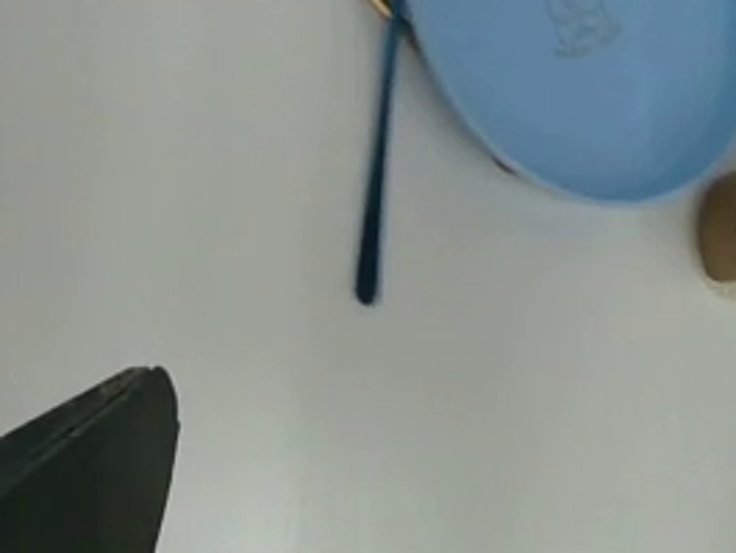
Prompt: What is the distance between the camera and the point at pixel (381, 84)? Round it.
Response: 46 cm

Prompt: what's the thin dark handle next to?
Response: It's just left of the round blue plate-like item, on the pale surface.

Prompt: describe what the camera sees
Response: A pale tabletop with part of a round blue plate-like item, a thin dark blue handle, a brown object cut off at the right edge, and a dark gripper finger at the lower left.

